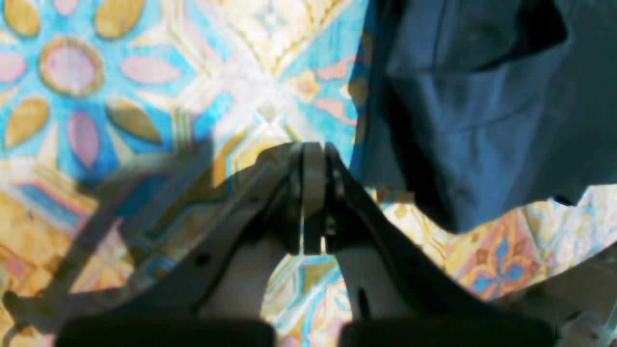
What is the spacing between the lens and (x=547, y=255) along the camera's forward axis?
230 millimetres

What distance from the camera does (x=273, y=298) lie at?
0.130m

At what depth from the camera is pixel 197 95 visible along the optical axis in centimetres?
9.5

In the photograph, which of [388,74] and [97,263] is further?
[388,74]

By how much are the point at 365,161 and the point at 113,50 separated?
0.106 metres

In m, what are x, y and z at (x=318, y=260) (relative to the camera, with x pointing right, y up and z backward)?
(0.003, -0.043, -0.135)

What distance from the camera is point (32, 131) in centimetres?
8.0

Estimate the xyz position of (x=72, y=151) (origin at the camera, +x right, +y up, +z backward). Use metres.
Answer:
(-0.080, 0.008, -0.085)

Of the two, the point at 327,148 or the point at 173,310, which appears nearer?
the point at 173,310

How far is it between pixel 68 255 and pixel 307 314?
10.8cm

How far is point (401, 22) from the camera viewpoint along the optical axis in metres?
0.117

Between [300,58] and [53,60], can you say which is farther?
[300,58]

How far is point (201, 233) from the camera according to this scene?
0.108 metres

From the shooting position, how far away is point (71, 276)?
94mm

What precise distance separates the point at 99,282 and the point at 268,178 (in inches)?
3.01

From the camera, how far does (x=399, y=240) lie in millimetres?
71

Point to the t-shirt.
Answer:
[483,120]
